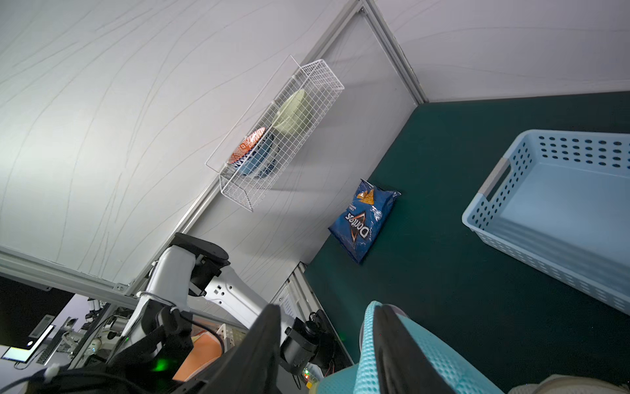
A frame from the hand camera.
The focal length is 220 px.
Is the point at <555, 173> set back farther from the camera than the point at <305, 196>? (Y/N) N
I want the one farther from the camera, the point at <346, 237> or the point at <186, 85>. The point at <346, 237>
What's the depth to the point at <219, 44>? Approx. 551 mm
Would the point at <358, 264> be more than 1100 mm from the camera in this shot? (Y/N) N
